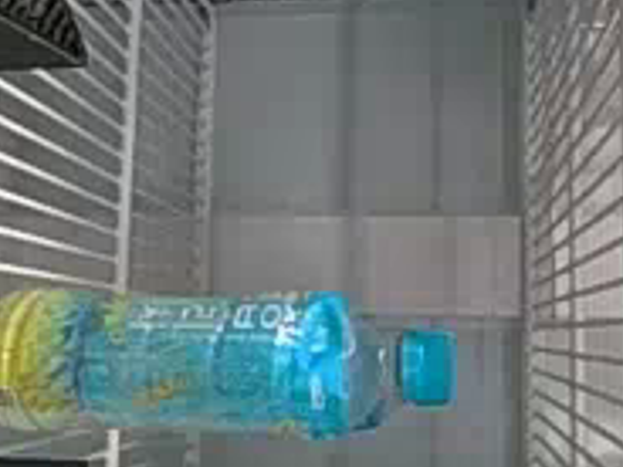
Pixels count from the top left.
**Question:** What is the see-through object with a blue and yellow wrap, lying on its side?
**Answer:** A drink bottle

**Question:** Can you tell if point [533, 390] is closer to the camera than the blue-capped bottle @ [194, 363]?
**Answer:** No

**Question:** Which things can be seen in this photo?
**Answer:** A bottle, wire racks, a grey surface and a dark object in the corner

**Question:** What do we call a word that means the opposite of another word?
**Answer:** A word with the opposite meaning is called an antonym.

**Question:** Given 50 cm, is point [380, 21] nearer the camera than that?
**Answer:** No

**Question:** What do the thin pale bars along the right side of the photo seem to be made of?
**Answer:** They seem to be made of metal wire, possibly with a coating.

